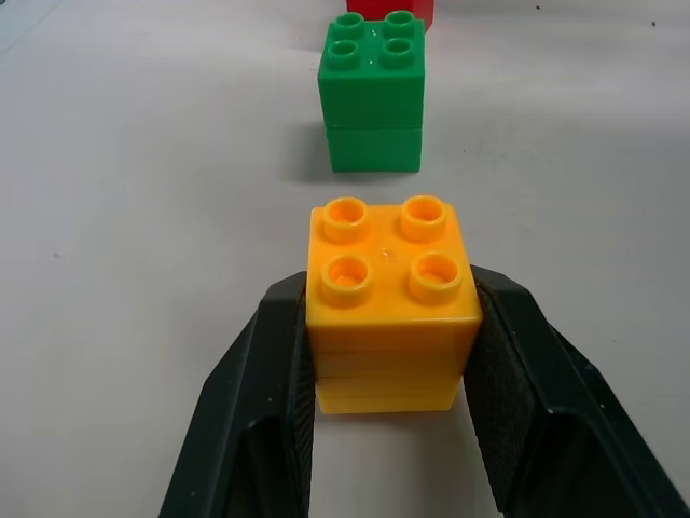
Prompt: With the gripper opened to 5 cm, will the green cube seen at [374, 91] fit between the fingers?
[a] Yes [b] No
Response: a

Prompt: Quick one: is the yellow cube seen at [389, 302] under 6.2 cm wide?
[a] No [b] Yes
Response: b

Prompt: What size is the yellow cube seen at [389, 302] along its longest edge?
[a] 4.6 cm [b] 2.6 cm [c] 14.8 cm [d] 8.3 cm
Response: a

Prompt: Which is further into the scene, the yellow cube seen at [389, 302] or the green cube seen at [374, 91]?
[a] the green cube [b] the yellow cube
Response: a

